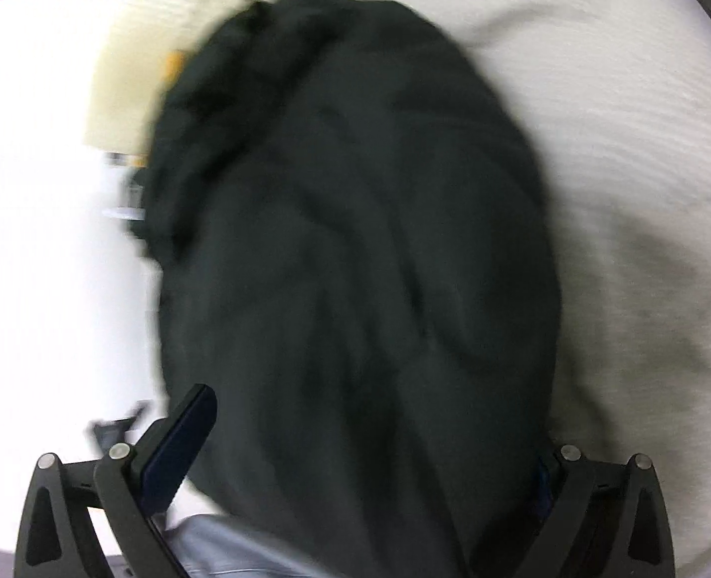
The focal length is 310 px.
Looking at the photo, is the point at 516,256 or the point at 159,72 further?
the point at 159,72

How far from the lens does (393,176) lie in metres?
0.13

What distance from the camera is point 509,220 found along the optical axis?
0.10m

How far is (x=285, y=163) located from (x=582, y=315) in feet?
0.62

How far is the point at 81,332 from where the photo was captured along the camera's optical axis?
1.07m

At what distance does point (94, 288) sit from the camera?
1.20 meters

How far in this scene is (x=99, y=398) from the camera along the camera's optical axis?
1.05 meters

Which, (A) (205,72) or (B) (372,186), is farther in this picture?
(A) (205,72)

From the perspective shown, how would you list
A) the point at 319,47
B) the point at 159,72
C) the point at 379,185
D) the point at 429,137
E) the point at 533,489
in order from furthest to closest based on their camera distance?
the point at 159,72 → the point at 319,47 → the point at 379,185 → the point at 429,137 → the point at 533,489

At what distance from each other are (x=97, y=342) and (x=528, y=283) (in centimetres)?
173.4

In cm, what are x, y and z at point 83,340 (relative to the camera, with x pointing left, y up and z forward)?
(136.4, -24.9, 107.1)

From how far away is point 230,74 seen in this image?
184 millimetres

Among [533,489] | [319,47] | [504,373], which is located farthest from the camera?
[319,47]

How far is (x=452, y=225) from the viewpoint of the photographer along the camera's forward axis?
10.3 centimetres

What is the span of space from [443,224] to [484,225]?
0.052 feet

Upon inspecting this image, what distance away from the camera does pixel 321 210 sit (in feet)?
0.53

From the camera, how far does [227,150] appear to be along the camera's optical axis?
0.23 m

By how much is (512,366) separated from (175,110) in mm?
310

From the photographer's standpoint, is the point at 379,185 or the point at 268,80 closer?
the point at 379,185

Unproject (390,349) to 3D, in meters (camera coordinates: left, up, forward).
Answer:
(-0.014, -0.025, 0.122)

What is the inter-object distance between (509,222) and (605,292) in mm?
48

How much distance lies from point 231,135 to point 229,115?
0.02 metres

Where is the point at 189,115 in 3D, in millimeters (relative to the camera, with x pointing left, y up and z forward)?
(137, 147, 199)
